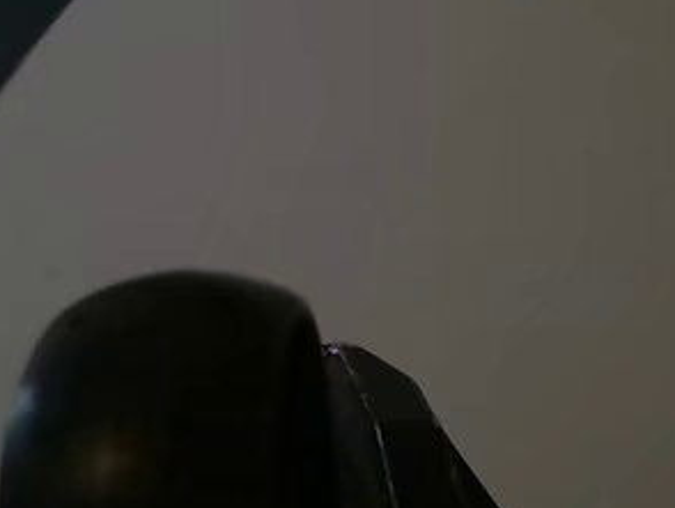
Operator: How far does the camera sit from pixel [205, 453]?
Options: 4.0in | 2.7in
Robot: 2.7in
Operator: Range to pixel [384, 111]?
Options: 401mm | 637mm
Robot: 401mm
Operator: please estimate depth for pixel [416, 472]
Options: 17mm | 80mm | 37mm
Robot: 80mm
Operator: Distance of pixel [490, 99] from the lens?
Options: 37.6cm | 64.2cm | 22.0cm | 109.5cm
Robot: 37.6cm
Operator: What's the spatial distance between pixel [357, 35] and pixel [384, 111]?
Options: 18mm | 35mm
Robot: 35mm
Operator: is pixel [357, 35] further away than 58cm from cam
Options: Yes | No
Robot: No
